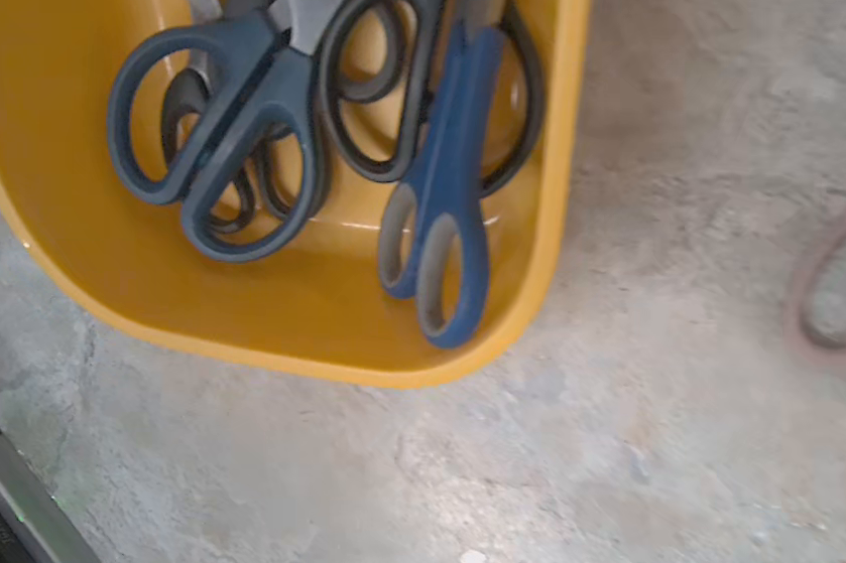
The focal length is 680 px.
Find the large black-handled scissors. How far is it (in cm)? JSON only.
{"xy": [257, 49], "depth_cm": 19.9}
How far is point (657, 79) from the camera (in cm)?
21.9
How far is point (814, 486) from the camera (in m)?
0.204
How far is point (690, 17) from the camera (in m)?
0.215
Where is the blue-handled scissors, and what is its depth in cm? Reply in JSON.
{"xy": [433, 217], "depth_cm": 17.7}
